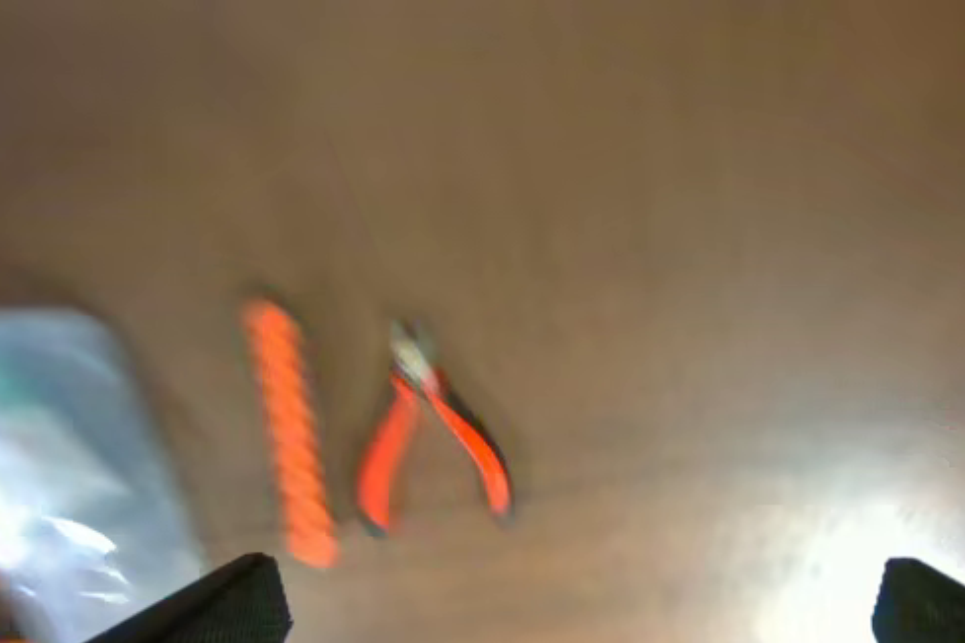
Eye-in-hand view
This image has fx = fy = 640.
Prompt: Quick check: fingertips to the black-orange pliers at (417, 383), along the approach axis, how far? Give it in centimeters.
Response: Roughly 20.1 cm ahead of the tips.

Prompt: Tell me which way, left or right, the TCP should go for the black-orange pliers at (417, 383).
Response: The black-orange pliers at (417, 383)? left.

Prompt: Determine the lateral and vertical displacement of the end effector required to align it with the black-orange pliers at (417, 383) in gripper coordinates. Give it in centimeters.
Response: Move the gripper 7.6 cm to the left and 7.0 cm down.

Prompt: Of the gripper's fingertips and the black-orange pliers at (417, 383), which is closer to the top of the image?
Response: The black-orange pliers at (417, 383) is closer to the top edge than the gripper's fingertips.

